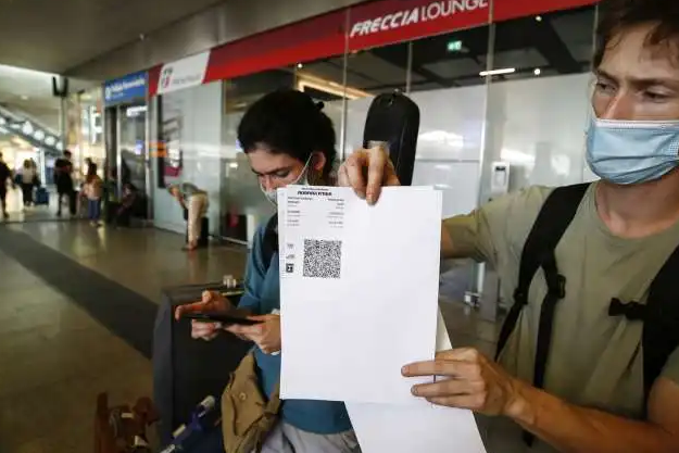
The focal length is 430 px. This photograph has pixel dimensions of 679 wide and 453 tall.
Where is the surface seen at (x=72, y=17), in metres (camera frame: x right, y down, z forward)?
(-5.24, -4.11, 8.66)

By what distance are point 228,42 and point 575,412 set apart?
27.2 ft

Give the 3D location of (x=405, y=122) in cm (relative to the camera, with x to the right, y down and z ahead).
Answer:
(20, -31, 127)

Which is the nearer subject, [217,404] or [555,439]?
[555,439]

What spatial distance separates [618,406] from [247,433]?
846mm

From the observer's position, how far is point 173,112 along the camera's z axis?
9603 millimetres

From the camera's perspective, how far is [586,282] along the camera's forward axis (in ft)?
2.51

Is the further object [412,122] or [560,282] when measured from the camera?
[412,122]

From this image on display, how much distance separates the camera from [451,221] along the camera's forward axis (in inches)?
39.2

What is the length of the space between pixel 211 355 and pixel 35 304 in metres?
3.45

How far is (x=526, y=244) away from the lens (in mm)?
849

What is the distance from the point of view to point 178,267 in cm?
608

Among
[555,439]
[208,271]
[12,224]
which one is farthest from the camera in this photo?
[12,224]

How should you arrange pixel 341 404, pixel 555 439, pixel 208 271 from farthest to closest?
pixel 208 271 → pixel 341 404 → pixel 555 439

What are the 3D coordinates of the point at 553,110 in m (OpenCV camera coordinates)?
(2.21, -1.20, 4.34)

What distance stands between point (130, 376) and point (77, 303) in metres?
1.95

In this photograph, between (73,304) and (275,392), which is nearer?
(275,392)

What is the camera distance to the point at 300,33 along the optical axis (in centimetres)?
651

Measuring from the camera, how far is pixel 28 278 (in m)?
5.44

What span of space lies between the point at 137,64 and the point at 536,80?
29.4 feet

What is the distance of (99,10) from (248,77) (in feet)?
10.2

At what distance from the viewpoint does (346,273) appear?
0.69 metres

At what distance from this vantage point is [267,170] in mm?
1299
